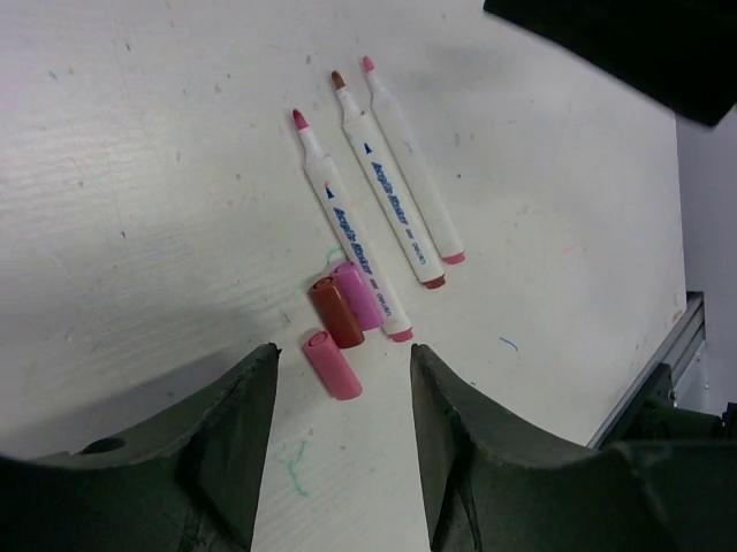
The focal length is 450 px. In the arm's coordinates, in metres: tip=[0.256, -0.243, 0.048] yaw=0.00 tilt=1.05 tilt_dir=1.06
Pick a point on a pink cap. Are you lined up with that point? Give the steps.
Pink cap: at (334, 370)
Where the gripper would land if lowered straight down: (288, 342)
Gap right in the picture ≈ 0.018 m
Gap up in the picture ≈ -0.012 m
Picture right, in the arm's axes = (cos(yaw), sin(yaw)) = (cos(0.00), sin(0.00)) = (1.000, 0.000)
Picture up, in the arm's axes = (-sin(yaw), cos(yaw)) = (0.000, 1.000)
Move = gap right · picture right + gap up · picture up = 0.018 · (1.000, 0.000) + (-0.012) · (0.000, 1.000) = (0.018, -0.012) m
Target = tip + move = (0.256, -0.243) + (0.018, -0.012) = (0.274, -0.255) m
Length of the move = √(0.018² + (-0.012)²) = 0.022 m
Lined up (within 0.02 m)? 0.022 ≥ 0.02, so no
